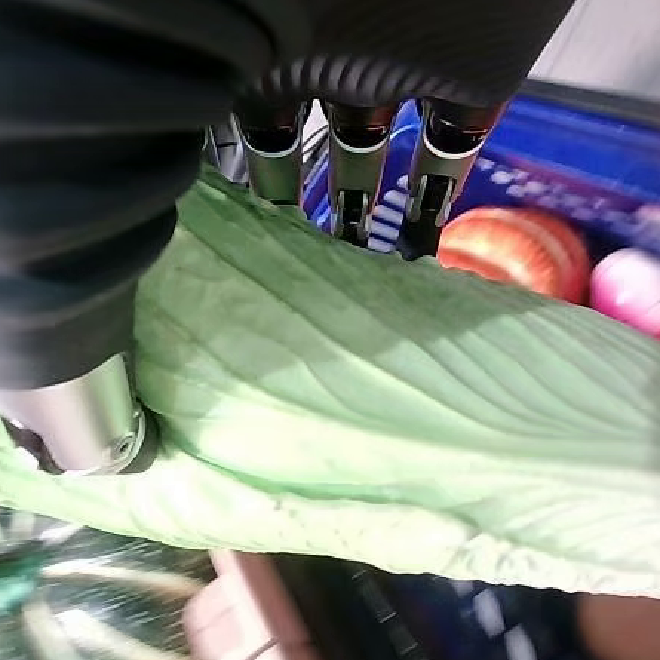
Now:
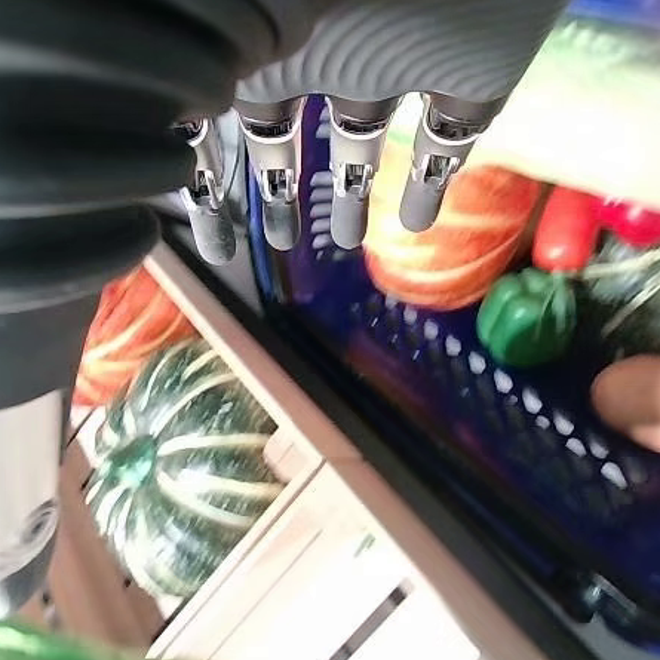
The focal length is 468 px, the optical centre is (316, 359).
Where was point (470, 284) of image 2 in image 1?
hidden
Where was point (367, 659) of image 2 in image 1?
out of view
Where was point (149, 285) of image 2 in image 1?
hidden
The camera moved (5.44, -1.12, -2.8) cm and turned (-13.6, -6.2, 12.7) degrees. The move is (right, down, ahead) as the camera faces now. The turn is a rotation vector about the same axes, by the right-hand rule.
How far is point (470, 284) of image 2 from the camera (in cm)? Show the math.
Match in image 1: hidden, so can't triangulate
Estimated depth ≈ 37.6 cm
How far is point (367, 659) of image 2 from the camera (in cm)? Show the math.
Match in image 1: out of view, so can't triangulate
Estimated depth ≈ 38.5 cm
